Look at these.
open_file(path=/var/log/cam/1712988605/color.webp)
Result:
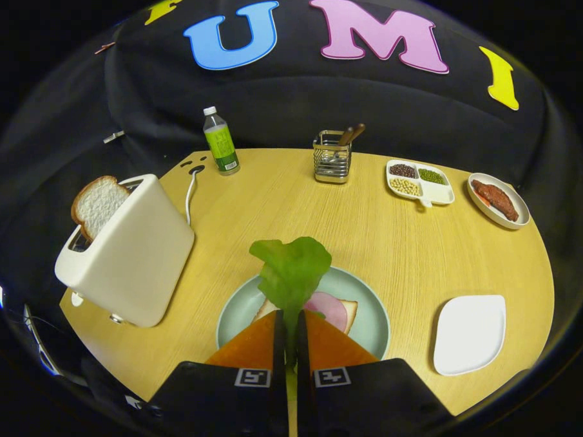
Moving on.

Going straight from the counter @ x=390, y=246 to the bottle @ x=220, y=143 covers 47 cm.
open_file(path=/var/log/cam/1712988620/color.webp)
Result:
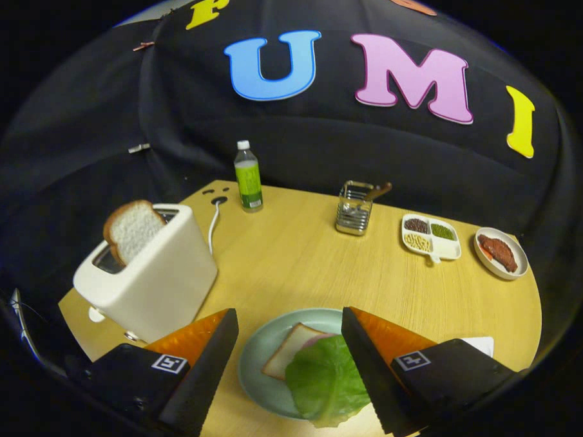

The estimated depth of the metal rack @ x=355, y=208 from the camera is 46 cm.
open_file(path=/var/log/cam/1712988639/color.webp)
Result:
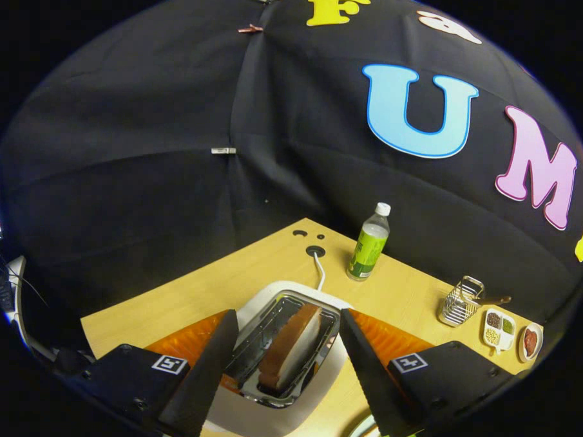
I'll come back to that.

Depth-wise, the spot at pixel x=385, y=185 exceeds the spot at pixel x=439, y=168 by 12 cm.
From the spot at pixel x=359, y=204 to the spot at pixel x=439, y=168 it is 29 cm.
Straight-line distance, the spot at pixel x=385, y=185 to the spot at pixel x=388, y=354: 59 cm.
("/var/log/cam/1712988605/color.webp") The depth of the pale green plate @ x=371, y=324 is 21 cm.
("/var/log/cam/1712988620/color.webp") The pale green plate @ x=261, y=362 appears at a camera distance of 22 cm.
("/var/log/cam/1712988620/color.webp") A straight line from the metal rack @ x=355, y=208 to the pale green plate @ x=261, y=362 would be 39 cm long.
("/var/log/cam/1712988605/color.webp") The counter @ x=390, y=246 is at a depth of 31 cm.
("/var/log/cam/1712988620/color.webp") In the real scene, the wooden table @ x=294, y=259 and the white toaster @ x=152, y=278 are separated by 28 cm, point to point.
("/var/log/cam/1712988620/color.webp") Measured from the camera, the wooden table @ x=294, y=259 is 43 cm away.
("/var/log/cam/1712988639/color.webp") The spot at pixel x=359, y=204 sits 66 cm from the camera.
